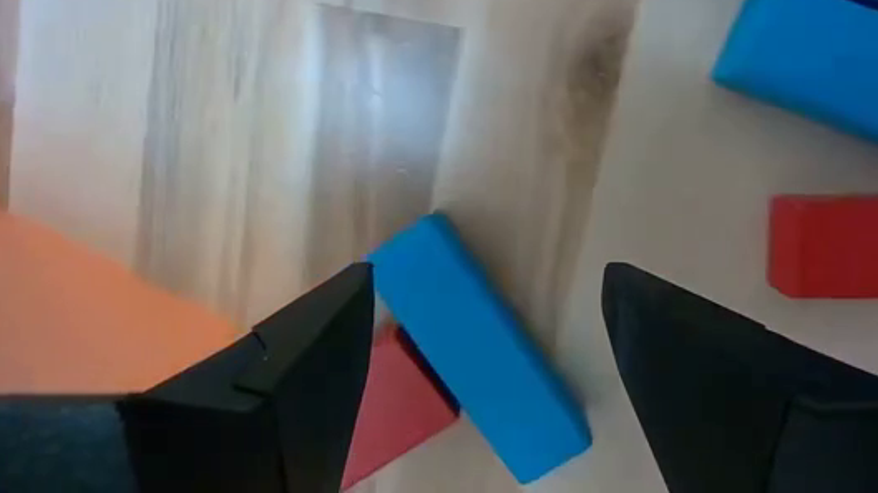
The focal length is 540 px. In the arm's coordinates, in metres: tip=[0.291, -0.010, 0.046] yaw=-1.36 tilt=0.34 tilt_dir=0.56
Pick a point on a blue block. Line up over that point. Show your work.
Blue block: at (475, 352)
Spot straight below the gripper: (493, 261)
Error right in the picture: about -0.004 m
Error up in the picture: about -0.023 m
Picture right, in the arm's axes = (cos(yaw), sin(yaw)) = (cos(-1.36), sin(-1.36)) = (0.209, -0.978)
Picture up, in the arm's axes = (-sin(yaw), cos(yaw)) = (0.978, 0.209)
Move = error right * picture right + error up * picture up = -0.004 * (0.209, -0.978) + (-0.023) * (0.978, 0.209) = (-0.023, -0.001) m
Target = tip + move = (0.291, -0.010) + (-0.023, -0.001) = (0.268, -0.011) m
Length of the move = sqrt((-0.023)^2 + (-0.001)^2) = 0.023 m
Lined up already (within 0.02 m)? 0.023 >= 0.02, so no
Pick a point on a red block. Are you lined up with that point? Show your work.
Red block: at (400, 400)
Spot straight below the gripper: (493, 261)
Error right in the picture: about -0.024 m
Error up in the picture: about -0.037 m
Picture right, in the arm's axes = (cos(yaw), sin(yaw)) = (cos(-1.36), sin(-1.36)) = (0.209, -0.978)
Picture up, in the arm's axes = (-sin(yaw), cos(yaw)) = (0.978, 0.209)
Move = error right * picture right + error up * picture up = -0.024 * (0.209, -0.978) + (-0.037) * (0.978, 0.209) = (-0.041, 0.016) m
Target = tip + move = (0.291, -0.010) + (-0.041, 0.016) = (0.250, 0.006) m
Length of the move = sqrt((-0.041)^2 + 0.016^2) = 0.044 m
Lined up (within 0.02 m)? 0.044 >= 0.02, so no
